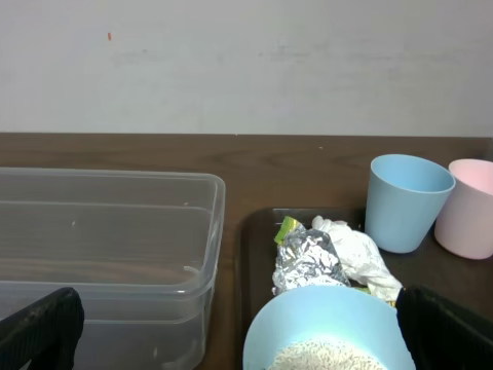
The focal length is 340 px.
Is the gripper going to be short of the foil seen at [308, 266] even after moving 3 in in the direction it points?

Yep

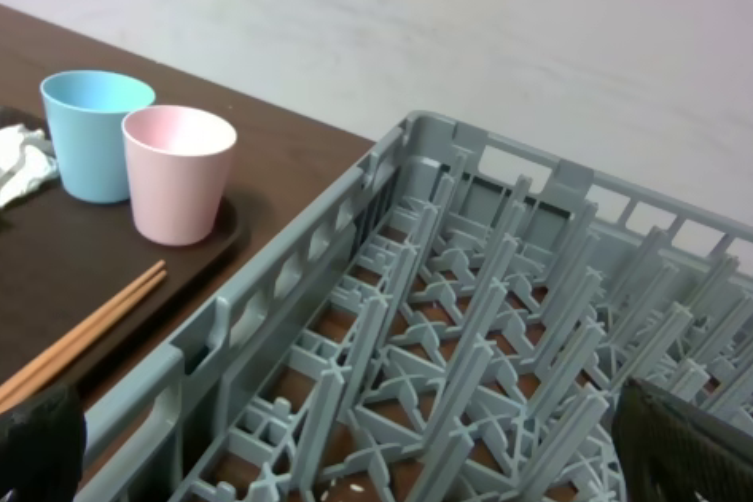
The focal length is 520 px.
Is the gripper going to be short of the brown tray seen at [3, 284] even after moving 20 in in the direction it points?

Nope

